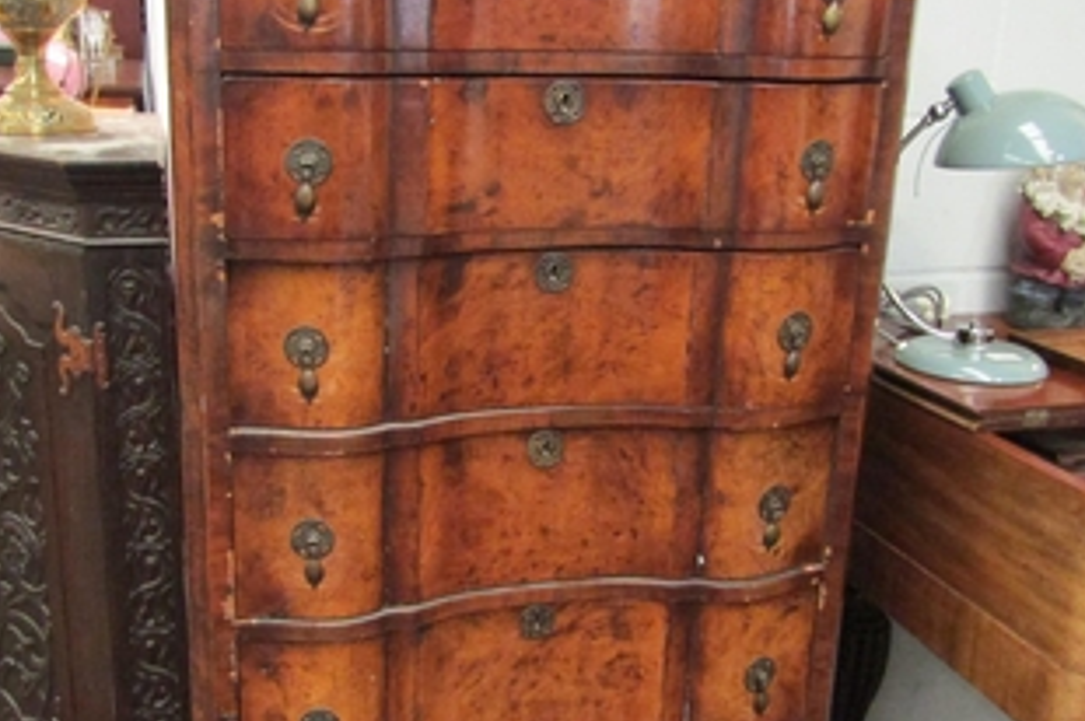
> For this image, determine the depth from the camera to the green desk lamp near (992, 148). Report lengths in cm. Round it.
158 cm
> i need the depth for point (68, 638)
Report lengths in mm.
1889 mm
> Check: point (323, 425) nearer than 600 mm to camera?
nope
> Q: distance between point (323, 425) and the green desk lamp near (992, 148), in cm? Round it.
76 cm
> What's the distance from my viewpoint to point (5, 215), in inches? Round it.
69 in
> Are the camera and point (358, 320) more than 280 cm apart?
nope
